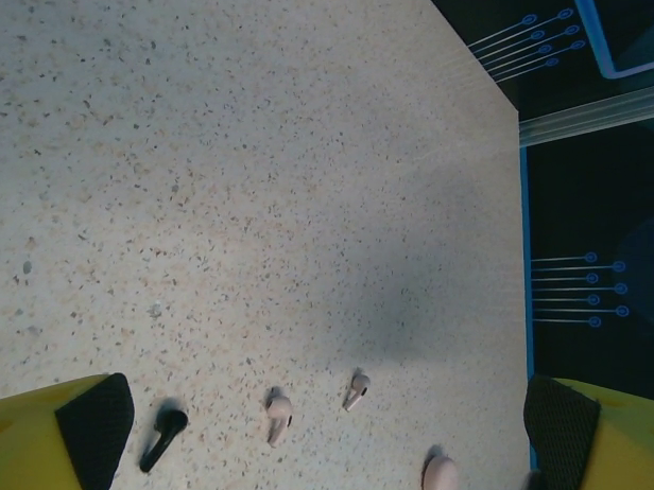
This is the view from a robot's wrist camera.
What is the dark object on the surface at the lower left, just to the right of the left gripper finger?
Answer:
A black wireless earbud
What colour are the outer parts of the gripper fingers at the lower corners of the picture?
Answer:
The outer parts of the gripper fingers are yellow.
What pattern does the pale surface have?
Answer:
The pale surface has a speckled pattern of small, irregular flecks.
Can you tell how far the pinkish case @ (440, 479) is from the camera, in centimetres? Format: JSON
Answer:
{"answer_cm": 40.5}
